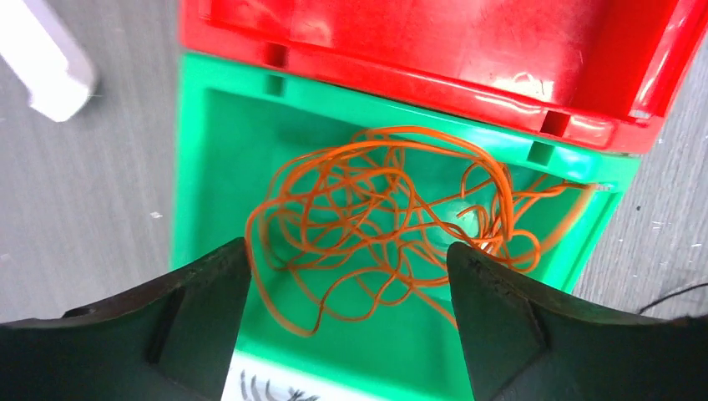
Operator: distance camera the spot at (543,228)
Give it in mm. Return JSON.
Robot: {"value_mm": 170}
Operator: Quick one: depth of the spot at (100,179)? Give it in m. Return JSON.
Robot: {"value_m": 0.239}
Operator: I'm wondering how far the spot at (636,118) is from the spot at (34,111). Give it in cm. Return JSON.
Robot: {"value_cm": 32.7}
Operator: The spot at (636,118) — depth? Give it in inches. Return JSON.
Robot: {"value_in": 5.2}
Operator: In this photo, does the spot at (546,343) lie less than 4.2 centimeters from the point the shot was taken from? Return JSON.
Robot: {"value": false}
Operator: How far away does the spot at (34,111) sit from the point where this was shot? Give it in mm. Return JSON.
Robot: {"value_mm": 231}
